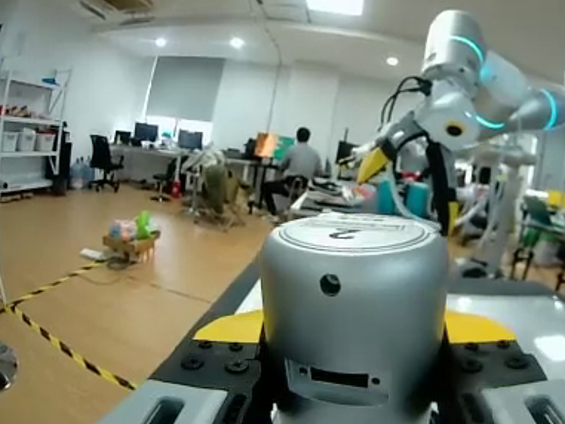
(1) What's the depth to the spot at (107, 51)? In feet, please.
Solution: 13.8 feet.
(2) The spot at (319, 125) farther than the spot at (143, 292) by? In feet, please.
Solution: 9.2 feet.
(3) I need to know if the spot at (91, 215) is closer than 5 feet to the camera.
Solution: No.
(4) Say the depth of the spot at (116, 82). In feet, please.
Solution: 15.3 feet.
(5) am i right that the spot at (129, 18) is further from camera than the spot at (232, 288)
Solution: Yes.
